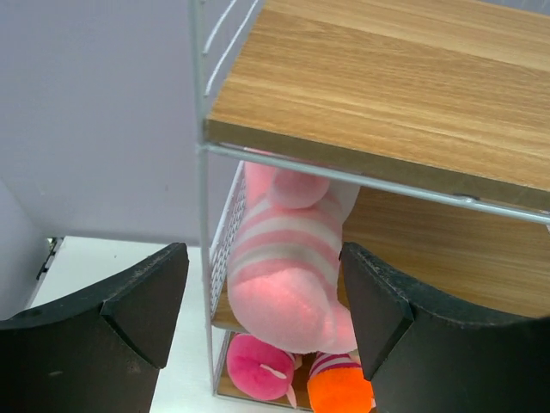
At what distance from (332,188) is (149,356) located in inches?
5.43

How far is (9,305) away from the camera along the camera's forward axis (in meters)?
0.46

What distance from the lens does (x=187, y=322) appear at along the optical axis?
47.2 centimetres

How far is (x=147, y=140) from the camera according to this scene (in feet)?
1.27

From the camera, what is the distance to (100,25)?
0.29 m

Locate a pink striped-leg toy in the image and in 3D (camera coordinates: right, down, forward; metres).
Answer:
(284, 268), at (0.003, 0.029, 0.173)

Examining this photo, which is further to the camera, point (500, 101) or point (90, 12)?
point (90, 12)

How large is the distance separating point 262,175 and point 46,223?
1.508 feet

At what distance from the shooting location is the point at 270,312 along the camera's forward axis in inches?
6.83

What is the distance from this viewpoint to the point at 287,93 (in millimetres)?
118

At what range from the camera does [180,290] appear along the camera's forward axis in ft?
0.46

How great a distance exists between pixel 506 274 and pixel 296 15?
0.27 m

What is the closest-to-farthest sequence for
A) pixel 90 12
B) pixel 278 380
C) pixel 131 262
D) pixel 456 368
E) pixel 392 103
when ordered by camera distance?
1. pixel 456 368
2. pixel 392 103
3. pixel 90 12
4. pixel 278 380
5. pixel 131 262

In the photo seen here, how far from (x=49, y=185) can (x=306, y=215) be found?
413 millimetres

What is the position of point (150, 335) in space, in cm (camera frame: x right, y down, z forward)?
(-4.1, 4.0, 10.7)

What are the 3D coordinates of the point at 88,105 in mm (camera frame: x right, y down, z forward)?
(-200, -112, 351)

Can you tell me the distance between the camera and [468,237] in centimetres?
30.5

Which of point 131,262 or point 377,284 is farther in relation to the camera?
point 131,262
